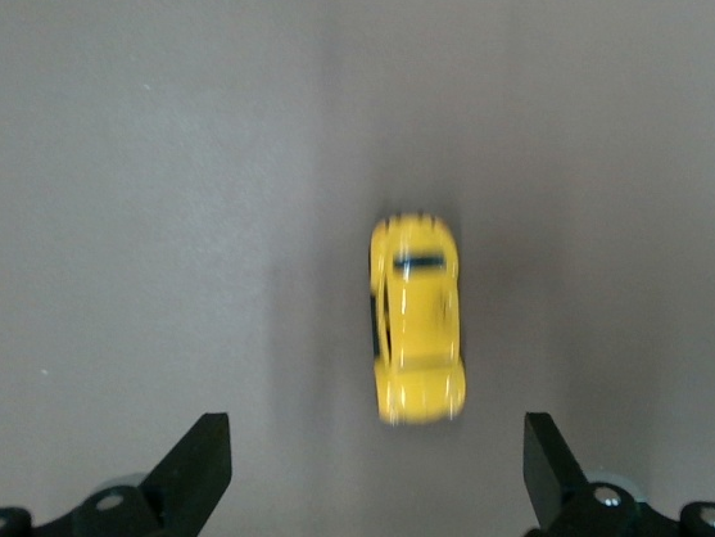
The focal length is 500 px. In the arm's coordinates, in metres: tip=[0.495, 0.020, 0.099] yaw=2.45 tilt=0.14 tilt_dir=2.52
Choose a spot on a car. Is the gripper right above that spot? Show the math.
Car: pixel (416, 338)
Where the gripper would land: (363, 335)
Error right in the image ≈ 0.022 m
Error up in the image ≈ 0.011 m
Image right, in the arm's axes = (cos(yaw), sin(yaw)) = (cos(2.45), sin(2.45)) = (-0.770, 0.638)
Image up, in the arm's axes = (-sin(yaw), cos(yaw)) = (-0.638, -0.770)
Move = error right * image right + error up * image up = 0.022 * (-0.770, 0.638) + 0.011 * (-0.638, -0.770) = (-0.024, 0.006) m
Goal = tip + move = (0.495, 0.020) + (-0.024, 0.006) = (0.471, 0.026) m
Distance to move = sqrt((-0.024)^2 + 0.006^2) = 0.025 m
Lined up (within 0.02 m)? 0.025 >= 0.02, so no
